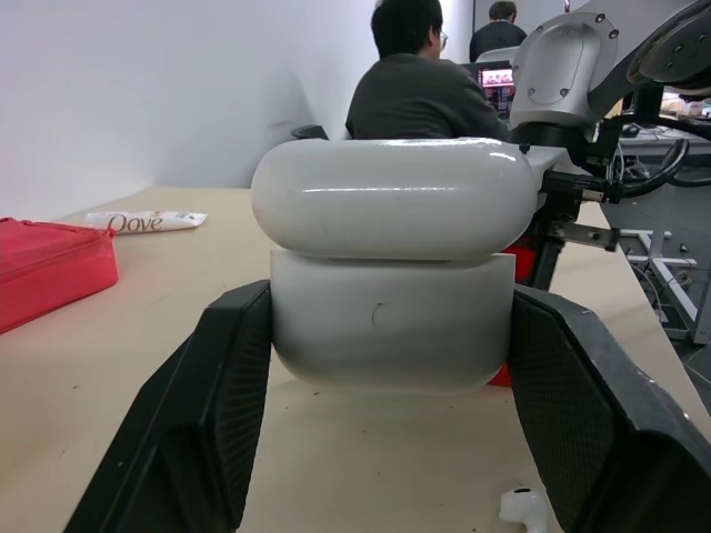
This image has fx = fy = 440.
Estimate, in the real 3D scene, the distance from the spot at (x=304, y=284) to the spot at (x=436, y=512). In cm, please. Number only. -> 15.8
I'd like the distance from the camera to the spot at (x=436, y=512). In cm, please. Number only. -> 19.4
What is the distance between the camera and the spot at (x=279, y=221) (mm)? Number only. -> 84
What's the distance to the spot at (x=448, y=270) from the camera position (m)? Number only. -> 0.085
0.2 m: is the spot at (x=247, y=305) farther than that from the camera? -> No
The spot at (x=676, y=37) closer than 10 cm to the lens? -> No
